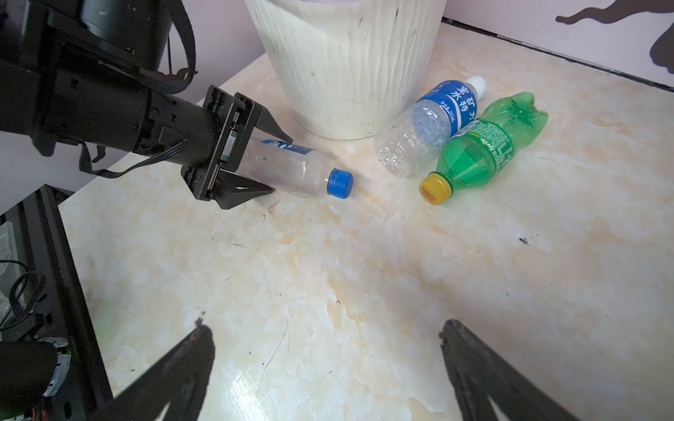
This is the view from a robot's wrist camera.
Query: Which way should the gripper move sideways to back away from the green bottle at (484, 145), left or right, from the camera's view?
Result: Left.
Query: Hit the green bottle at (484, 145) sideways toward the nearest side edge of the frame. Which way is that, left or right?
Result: Right.
